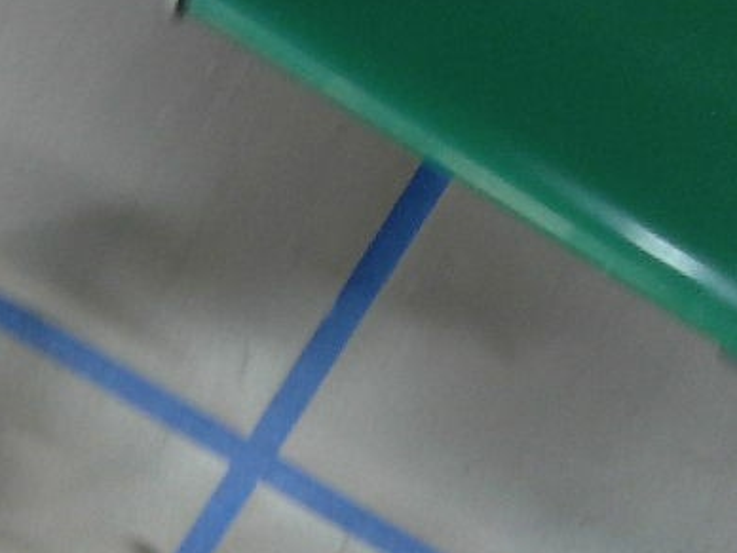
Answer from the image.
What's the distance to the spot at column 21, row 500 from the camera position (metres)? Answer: Looks like 0.264 m.
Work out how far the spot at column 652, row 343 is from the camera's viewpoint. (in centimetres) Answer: It's about 27.1 cm away.
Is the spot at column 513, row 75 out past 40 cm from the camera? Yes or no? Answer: No
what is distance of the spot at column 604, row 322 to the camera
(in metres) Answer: 0.269 m.
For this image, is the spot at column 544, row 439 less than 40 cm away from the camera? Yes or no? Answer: Yes
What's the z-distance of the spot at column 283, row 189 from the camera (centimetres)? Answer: Approximately 25.6 cm.
